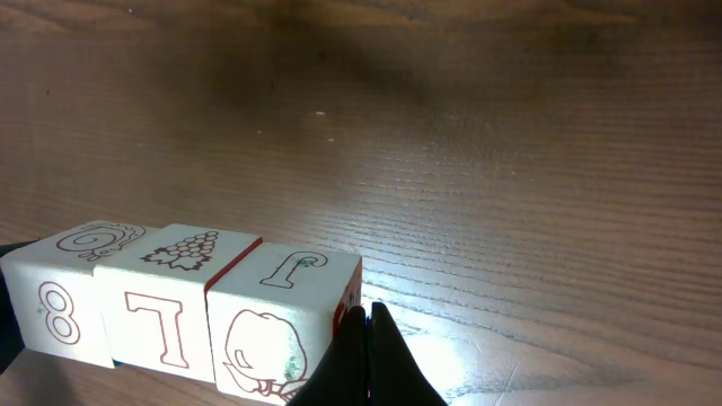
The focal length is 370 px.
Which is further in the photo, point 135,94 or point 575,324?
point 135,94

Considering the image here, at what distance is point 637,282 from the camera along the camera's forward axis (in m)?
0.188

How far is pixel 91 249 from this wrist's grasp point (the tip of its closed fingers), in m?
0.075

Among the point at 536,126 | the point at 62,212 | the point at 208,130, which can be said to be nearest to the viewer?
the point at 536,126

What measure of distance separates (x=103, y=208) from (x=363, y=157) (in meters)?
0.218

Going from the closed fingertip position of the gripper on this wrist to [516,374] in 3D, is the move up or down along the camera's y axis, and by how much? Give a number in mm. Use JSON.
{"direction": "down", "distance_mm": 66}

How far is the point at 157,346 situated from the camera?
0.292 ft

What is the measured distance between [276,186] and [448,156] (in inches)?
4.37

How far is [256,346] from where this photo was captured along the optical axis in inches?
3.25

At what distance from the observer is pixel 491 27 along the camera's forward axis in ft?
0.639

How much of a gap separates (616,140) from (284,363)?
7.54 inches

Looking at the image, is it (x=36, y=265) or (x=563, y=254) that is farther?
(x=563, y=254)

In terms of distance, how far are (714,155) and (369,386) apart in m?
0.206

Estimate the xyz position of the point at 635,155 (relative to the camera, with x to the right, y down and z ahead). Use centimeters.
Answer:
(14.0, -2.3, 18.2)

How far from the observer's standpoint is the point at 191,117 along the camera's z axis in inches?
10.03

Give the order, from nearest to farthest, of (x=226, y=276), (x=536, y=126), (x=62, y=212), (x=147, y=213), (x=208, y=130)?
(x=226, y=276), (x=536, y=126), (x=208, y=130), (x=147, y=213), (x=62, y=212)

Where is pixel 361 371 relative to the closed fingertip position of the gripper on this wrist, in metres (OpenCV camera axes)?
(0.001, -0.004, -0.029)

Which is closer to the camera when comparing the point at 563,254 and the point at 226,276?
the point at 226,276

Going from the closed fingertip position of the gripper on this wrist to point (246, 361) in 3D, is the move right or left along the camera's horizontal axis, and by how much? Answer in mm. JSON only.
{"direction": "left", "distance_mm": 26}

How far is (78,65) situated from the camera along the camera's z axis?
0.279 m

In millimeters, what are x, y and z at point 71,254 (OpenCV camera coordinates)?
(-76, 14, 96)

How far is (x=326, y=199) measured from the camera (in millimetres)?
232

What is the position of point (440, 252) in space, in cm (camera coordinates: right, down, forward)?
(4.9, 3.0, 21.5)

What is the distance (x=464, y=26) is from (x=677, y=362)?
208mm

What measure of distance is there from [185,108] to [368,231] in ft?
0.509

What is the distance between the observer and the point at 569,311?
0.199m

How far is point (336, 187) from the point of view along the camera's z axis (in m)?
0.229
